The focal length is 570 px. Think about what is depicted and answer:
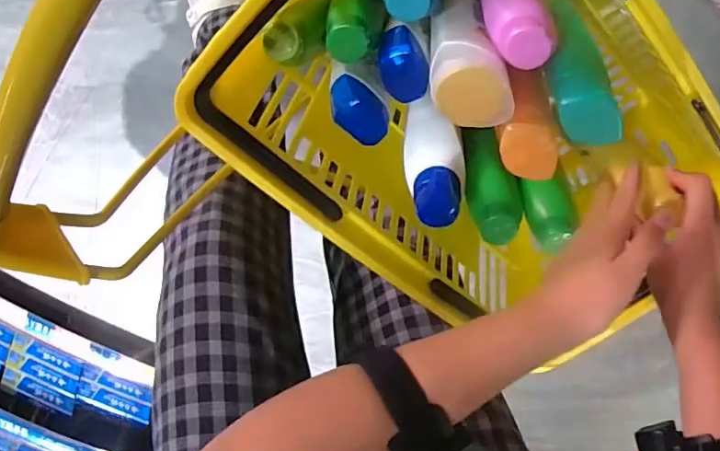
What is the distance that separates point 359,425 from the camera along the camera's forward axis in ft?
0.891

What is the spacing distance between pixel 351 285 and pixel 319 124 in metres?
0.172

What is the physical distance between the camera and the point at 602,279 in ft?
0.989

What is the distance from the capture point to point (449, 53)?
0.350 metres

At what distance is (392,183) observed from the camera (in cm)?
49.1

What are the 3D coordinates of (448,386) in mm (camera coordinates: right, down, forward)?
(44, 85, 288)

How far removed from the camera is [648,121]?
54.4 centimetres

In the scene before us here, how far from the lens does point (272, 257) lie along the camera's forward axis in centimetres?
50.8

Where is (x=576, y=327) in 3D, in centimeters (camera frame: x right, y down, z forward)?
(12.0, 5.8, 29.7)

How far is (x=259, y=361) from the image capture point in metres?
0.428

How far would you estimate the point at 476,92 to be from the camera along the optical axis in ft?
1.146

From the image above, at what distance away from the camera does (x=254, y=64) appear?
1.397 feet

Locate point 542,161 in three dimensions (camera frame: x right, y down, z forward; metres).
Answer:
(0.124, -0.044, 0.373)
